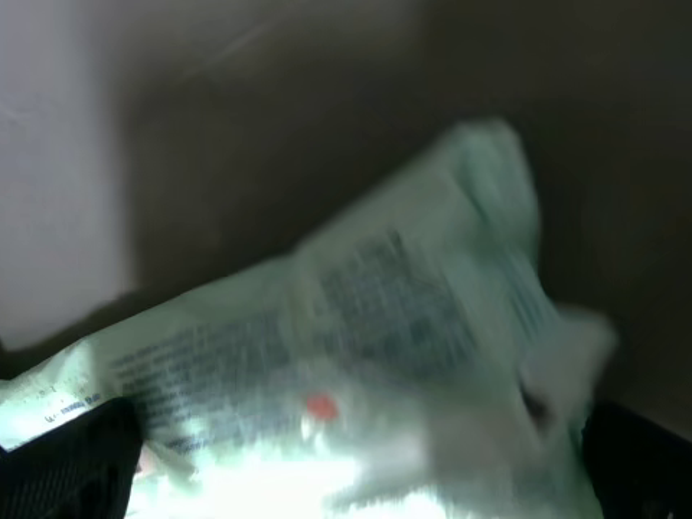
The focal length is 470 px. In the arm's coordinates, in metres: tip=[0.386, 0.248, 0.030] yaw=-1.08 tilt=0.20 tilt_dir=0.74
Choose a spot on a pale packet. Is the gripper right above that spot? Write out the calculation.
Pale packet: at (368, 323)
Where the gripper would land: (352, 426)
Gap right in the image ≈ 0.002 m
Gap up in the image ≈ 0.024 m
Image right, in the arm's axes = (cos(yaw), sin(yaw)) = (cos(-1.08), sin(-1.08)) = (0.471, -0.882)
Image up, in the arm's axes = (-sin(yaw), cos(yaw)) = (0.882, 0.471)
Move = gap right × image right + gap up × image up = 0.002 × (0.471, -0.882) + 0.024 × (0.882, 0.471) = (0.022, 0.010) m
Goal = tip + move = (0.386, 0.248) + (0.022, 0.010) = (0.408, 0.258) m
Length of the move = √(0.022² + 0.010²) = 0.024 m
Lined up (within 0.02 m)? 0.024 ≥ 0.02, so no
